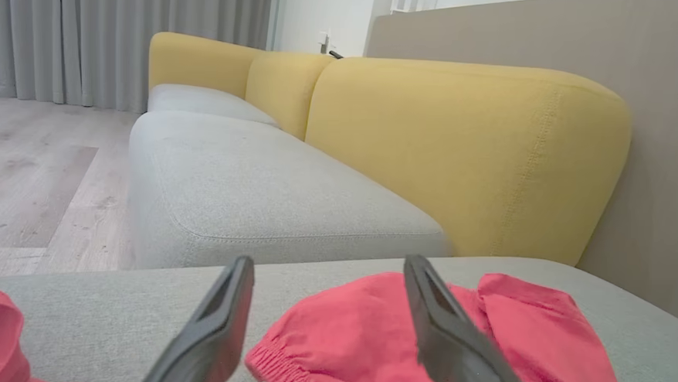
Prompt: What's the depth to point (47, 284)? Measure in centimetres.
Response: 29.2

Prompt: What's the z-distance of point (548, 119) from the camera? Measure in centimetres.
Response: 71.0

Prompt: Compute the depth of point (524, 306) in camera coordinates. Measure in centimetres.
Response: 31.2

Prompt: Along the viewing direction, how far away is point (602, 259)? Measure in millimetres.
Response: 852

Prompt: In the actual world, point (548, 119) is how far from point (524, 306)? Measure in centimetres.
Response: 50.9

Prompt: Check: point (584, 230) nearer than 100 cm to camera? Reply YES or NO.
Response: YES.

